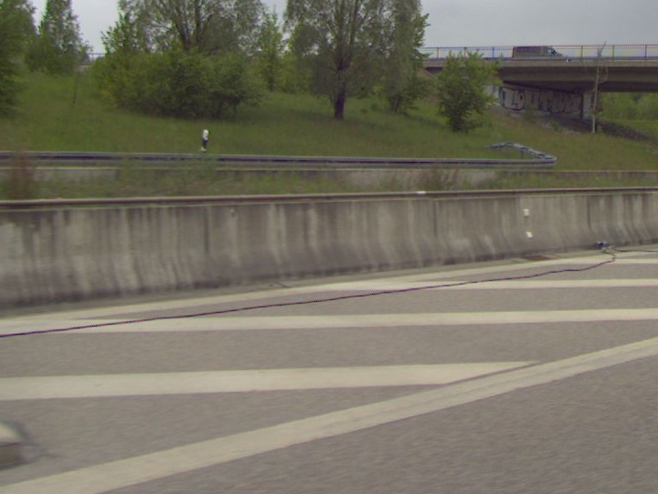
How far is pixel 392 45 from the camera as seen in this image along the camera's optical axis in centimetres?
4378

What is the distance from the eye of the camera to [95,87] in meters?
43.6

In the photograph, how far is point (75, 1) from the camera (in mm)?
65104

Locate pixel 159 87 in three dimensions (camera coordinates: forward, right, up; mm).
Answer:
(38184, -7220, 6569)

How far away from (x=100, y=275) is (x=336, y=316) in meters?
2.32

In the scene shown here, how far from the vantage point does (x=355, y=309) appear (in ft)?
27.5

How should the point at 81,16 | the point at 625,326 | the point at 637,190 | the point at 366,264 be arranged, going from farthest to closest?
the point at 81,16 > the point at 637,190 > the point at 366,264 > the point at 625,326

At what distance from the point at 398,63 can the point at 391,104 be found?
13.0 m

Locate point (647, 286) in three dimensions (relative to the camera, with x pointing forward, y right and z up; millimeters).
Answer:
(10194, 3611, -425)

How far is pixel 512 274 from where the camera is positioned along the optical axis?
35.7 feet

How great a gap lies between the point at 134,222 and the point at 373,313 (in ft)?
8.31

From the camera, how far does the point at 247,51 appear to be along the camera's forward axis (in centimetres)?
4547

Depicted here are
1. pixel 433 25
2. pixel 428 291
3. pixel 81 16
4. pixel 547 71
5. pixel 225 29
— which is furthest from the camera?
pixel 547 71

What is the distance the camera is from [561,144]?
52390 millimetres

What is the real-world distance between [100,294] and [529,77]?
71.0 meters

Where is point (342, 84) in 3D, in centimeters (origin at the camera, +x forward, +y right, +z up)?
(4434, 66, 778)

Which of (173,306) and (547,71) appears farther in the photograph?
(547,71)

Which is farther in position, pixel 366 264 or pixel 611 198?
pixel 611 198

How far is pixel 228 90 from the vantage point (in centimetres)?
3941

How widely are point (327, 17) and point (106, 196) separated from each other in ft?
116

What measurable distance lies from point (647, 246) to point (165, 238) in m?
8.75

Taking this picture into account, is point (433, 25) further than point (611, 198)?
Yes

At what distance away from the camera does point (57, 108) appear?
36053 mm
